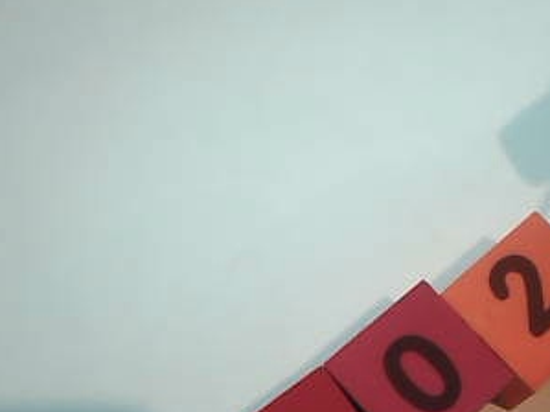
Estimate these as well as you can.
* **the white table @ (96, 162) observed depth (m):** 0.40
* **measured depth of the spot at pixel (137, 271) (m):** 0.38
* **distance camera to the spot at pixel (530, 11) (m):** 0.41
